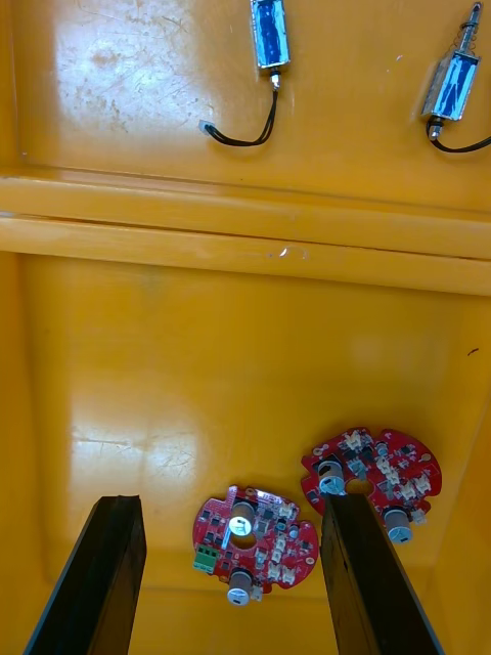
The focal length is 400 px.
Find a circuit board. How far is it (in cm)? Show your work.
Position in the image: (276, 544)
Opposite edges: (200, 510), (310, 571)
Apparent span = √((310 - 200)² + (571 - 510)²) = 126 px
Real span ≈ 9.4 cm
Depth = focal length · real span / apparent span = 400 · 9.4 / 126 = 29.8 cm
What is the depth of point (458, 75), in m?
0.19
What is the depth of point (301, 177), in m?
0.22
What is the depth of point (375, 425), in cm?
26.9
